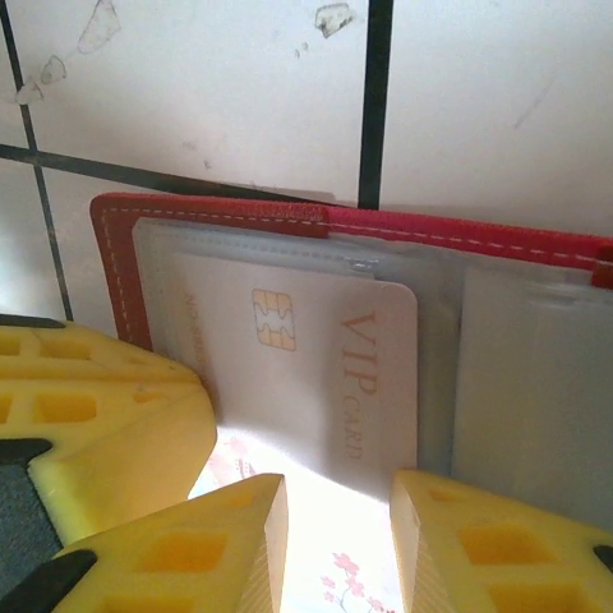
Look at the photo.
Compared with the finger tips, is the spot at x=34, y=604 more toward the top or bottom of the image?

Bottom

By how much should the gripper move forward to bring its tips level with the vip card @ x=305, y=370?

About 0.011 meters

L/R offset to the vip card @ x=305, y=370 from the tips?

Left by 0.007 meters

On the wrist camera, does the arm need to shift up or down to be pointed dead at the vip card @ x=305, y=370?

Up

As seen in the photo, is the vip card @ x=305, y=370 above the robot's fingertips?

Yes

